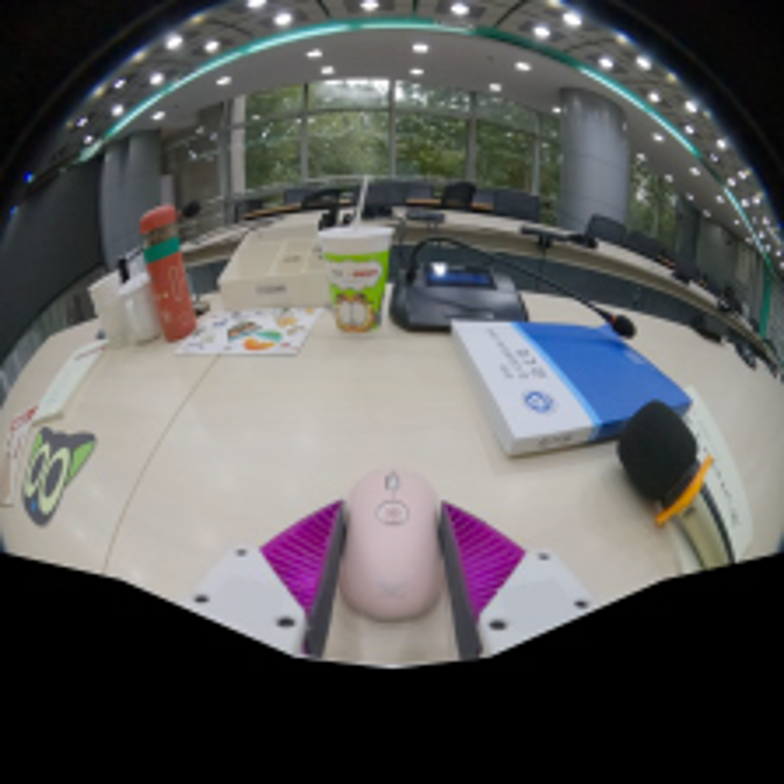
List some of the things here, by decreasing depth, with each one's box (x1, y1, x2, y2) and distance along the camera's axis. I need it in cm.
black office chair: [406, 182, 434, 200], 371.9 cm
black office chair: [284, 189, 315, 206], 342.6 cm
black office chair: [494, 189, 539, 224], 237.1 cm
black office chair: [584, 214, 626, 245], 225.3 cm
black office chair: [441, 182, 476, 210], 221.6 cm
beige storage tray: [217, 228, 329, 312], 45.7 cm
colorful printed paper: [175, 308, 322, 357], 40.7 cm
black foam microphone: [406, 238, 637, 340], 34.1 cm
green paper cup: [318, 224, 392, 332], 31.1 cm
red bottle: [140, 206, 196, 343], 29.1 cm
blue and white box: [452, 322, 690, 455], 27.1 cm

